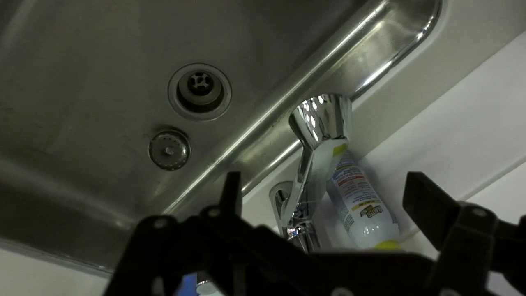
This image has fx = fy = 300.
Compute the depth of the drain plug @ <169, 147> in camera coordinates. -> About 58.2 cm from the camera.
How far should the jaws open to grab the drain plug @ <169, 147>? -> Approximately 7.6 cm.
